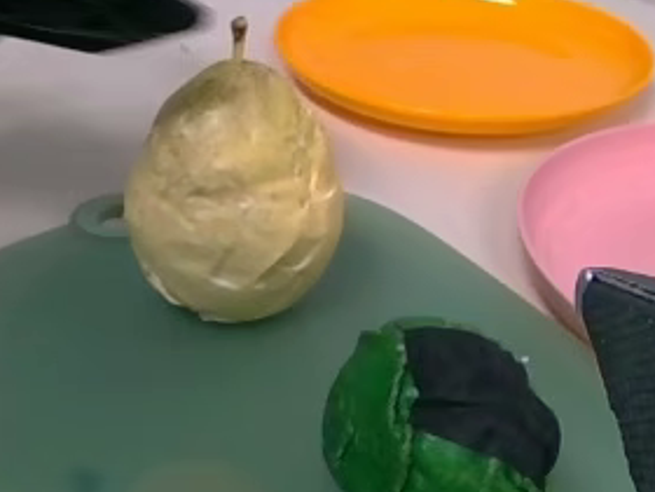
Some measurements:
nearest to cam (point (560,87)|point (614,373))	Point (614,373)
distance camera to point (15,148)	41.9 centimeters
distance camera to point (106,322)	31.5 centimeters
